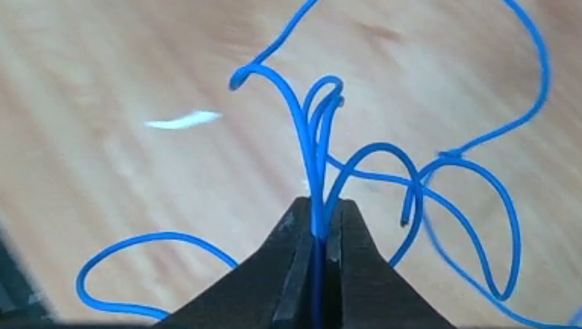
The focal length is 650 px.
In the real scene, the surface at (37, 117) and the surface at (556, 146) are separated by 0.253 m, point to point.
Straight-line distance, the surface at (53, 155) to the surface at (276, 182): 0.122 m.
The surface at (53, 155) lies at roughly 0.338 m from the camera.
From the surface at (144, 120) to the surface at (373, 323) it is 0.258 m.
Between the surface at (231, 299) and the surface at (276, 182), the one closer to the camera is the surface at (231, 299).
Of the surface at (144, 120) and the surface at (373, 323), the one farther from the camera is the surface at (144, 120).
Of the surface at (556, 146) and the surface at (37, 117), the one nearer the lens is the surface at (556, 146).
